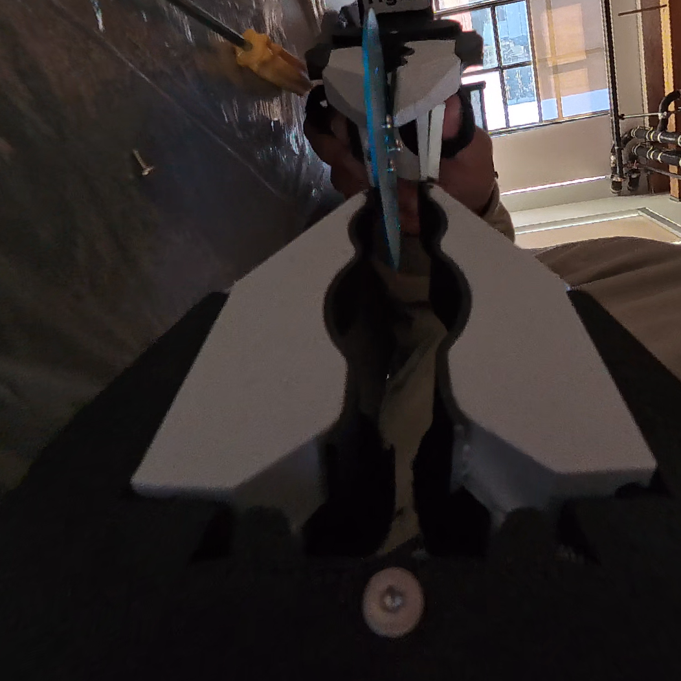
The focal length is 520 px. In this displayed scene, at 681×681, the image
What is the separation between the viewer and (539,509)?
0.07 m

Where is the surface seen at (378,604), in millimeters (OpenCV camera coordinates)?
(4, 24, 56)

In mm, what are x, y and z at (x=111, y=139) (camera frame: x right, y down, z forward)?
(-59, -54, 136)

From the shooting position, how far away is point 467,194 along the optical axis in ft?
0.97

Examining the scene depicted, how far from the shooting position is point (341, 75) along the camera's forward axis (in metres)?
0.20

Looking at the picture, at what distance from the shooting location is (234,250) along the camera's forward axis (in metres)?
0.20

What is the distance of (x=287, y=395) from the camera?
80 millimetres

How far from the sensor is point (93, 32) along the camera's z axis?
131 millimetres

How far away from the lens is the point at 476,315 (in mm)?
89

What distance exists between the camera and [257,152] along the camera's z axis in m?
0.23

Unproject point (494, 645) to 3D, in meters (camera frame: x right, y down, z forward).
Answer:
(0.014, 0.026, 0.052)

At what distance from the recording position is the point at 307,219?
0.936 ft
